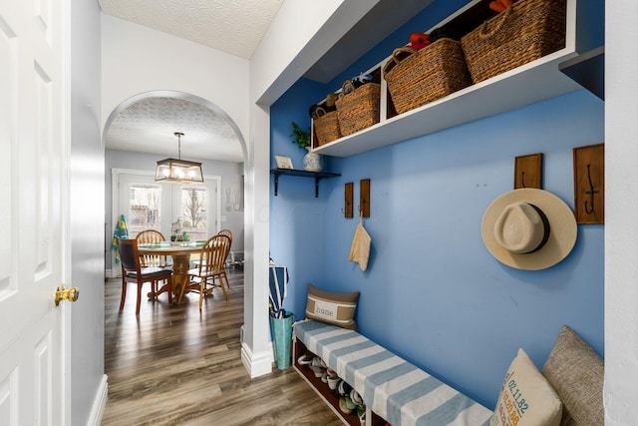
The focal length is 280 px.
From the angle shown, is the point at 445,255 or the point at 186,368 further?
the point at 186,368

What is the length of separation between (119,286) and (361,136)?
500cm

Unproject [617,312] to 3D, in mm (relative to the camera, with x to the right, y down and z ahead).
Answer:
(369, 123, 342)

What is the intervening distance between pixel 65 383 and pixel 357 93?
1.87 m

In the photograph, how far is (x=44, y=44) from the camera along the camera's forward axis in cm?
86

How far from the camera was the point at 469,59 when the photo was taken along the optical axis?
112 cm

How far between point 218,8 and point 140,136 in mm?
3640

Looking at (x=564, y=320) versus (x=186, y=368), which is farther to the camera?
(x=186, y=368)

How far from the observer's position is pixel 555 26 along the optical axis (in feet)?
2.93

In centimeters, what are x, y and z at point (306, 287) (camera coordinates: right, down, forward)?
(-11, 65, 240)

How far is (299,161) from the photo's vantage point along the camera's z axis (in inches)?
92.9

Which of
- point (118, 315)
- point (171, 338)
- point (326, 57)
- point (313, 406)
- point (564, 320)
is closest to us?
point (564, 320)

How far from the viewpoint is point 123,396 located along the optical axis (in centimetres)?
187

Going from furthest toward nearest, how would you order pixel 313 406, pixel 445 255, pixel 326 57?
pixel 326 57
pixel 313 406
pixel 445 255

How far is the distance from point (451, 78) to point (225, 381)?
2371 millimetres

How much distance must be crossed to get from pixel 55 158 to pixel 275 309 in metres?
1.71

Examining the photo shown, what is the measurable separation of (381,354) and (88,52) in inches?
91.8

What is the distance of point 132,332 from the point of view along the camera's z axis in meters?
2.86

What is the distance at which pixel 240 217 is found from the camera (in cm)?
669

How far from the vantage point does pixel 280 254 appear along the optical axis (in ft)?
7.59

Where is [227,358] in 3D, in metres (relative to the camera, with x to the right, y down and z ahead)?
(-0.78, 1.25, 2.37)

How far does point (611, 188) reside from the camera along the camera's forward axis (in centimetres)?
35

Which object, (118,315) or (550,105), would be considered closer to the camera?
(550,105)
